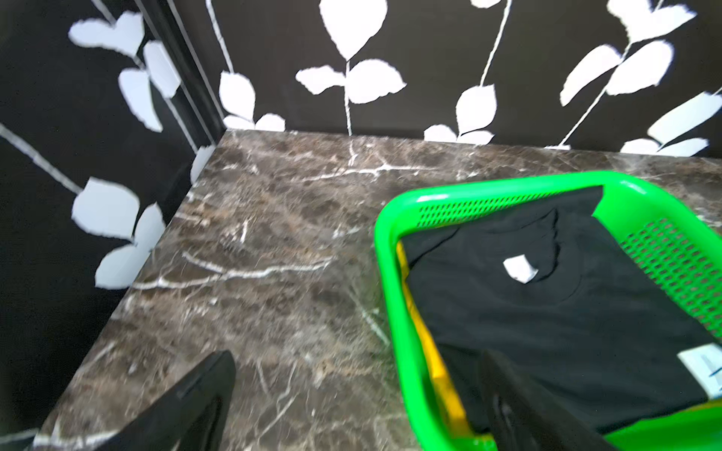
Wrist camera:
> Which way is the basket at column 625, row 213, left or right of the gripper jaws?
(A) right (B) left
(A) right
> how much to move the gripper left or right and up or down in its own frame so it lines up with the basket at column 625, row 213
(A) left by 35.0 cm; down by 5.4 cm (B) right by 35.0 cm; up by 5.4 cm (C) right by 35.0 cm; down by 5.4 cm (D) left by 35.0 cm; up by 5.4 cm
(C) right by 35.0 cm; down by 5.4 cm
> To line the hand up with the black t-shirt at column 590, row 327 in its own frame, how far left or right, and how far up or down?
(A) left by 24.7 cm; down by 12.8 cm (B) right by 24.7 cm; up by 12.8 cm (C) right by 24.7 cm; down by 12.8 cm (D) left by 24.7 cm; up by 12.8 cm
(C) right by 24.7 cm; down by 12.8 cm
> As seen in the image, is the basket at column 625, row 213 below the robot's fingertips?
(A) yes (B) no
(B) no
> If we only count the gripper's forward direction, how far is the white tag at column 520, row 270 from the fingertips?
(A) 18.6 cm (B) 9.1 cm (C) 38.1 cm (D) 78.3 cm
(A) 18.6 cm
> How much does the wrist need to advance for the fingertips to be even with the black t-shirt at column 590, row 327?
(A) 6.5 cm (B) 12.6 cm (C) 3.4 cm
(B) 12.6 cm
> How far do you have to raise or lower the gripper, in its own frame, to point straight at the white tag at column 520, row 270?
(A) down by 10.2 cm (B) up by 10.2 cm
(A) down by 10.2 cm
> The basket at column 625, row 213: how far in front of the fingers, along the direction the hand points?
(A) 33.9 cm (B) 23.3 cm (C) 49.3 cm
(B) 23.3 cm
